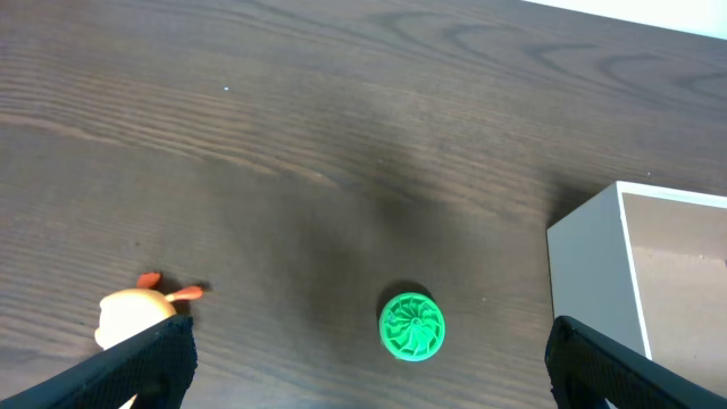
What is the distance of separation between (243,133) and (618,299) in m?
0.35

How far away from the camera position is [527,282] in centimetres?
33.9

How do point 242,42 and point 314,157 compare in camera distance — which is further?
point 242,42

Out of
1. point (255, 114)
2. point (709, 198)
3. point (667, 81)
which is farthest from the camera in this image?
point (667, 81)

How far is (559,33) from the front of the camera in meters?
0.49

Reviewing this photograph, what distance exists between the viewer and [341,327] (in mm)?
308

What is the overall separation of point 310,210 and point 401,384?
17.0cm

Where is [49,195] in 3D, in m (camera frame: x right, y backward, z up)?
(-0.290, -0.334, 0.009)

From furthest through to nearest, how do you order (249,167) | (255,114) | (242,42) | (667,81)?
(667,81) → (242,42) → (255,114) → (249,167)

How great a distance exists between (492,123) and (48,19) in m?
0.53

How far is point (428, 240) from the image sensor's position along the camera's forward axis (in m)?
0.35

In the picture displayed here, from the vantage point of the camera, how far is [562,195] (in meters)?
0.38

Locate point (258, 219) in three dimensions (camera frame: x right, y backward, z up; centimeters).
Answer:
(-10.0, -34.2, -1.3)

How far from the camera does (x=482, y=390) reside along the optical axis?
297mm

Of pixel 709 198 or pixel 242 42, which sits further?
pixel 242 42

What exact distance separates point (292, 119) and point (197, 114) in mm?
100

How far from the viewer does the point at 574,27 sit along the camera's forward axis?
496 millimetres

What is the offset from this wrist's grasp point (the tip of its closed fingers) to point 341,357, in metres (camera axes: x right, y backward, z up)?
(-0.019, -0.203, -0.089)

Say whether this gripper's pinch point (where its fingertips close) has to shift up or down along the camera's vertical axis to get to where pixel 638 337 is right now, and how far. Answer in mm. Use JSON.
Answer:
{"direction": "down", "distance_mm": 48}

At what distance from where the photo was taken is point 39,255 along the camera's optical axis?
0.31m

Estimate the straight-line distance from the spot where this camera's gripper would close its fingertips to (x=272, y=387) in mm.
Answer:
229

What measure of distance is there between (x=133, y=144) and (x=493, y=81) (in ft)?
1.32

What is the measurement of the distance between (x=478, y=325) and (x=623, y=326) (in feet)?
0.36

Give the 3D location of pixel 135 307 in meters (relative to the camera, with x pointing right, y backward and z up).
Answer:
(-0.168, -0.266, -0.074)

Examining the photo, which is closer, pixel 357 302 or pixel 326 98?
pixel 357 302

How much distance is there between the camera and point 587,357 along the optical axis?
0.07m

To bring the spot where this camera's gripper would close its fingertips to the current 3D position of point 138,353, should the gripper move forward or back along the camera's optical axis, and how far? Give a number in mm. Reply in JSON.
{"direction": "back", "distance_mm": 19}
